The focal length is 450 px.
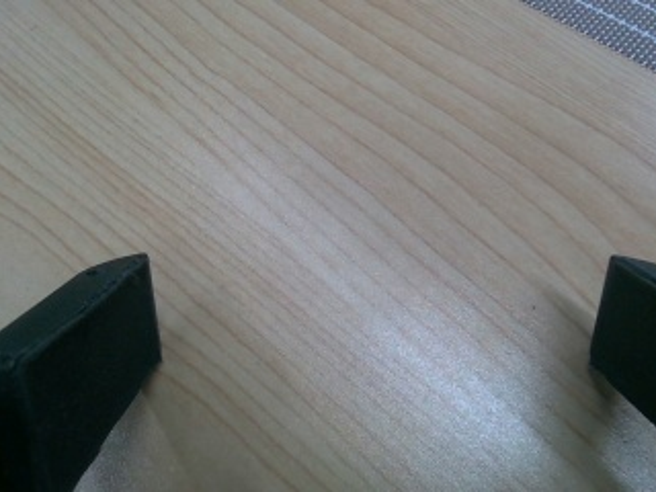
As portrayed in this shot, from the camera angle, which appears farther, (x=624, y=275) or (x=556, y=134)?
(x=556, y=134)

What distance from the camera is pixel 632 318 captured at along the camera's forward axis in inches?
2.91

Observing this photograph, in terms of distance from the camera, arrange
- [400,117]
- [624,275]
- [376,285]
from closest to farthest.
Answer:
[624,275] < [376,285] < [400,117]

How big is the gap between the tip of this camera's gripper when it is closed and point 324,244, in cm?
1.4

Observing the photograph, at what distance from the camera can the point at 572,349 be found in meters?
0.10

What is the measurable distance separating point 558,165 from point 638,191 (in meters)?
0.02

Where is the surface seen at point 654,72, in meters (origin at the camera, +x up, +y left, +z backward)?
(0.052, -0.098, -0.131)

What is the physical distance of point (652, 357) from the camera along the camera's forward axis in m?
0.07

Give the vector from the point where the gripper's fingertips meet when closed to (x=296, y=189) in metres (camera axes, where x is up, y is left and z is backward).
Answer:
(0.021, 0.018, -0.002)

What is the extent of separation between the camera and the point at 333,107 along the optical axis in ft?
0.41

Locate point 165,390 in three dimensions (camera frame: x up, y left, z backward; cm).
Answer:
(-3.0, 3.4, -9.2)

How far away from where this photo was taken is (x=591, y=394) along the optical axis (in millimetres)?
91

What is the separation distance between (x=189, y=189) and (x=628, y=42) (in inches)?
5.51

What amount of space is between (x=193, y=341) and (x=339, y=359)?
3.2cm

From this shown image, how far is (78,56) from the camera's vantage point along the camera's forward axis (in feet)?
0.45

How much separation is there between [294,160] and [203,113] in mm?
31

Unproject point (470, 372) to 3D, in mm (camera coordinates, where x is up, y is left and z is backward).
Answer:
(-27, -30, -93)

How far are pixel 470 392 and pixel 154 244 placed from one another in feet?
0.26

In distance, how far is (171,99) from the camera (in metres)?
0.13

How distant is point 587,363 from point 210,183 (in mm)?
97

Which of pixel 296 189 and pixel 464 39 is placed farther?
pixel 464 39

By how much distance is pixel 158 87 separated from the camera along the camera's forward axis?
5.13 inches

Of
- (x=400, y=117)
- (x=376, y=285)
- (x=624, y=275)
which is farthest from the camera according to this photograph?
(x=400, y=117)

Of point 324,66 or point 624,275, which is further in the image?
point 324,66

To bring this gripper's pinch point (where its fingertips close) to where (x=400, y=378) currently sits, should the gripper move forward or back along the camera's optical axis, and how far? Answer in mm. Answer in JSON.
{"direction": "back", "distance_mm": 19}

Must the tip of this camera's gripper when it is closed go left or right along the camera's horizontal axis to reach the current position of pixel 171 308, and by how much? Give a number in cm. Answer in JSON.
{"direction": "left", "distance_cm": 4.5}

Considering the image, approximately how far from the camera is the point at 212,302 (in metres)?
0.10
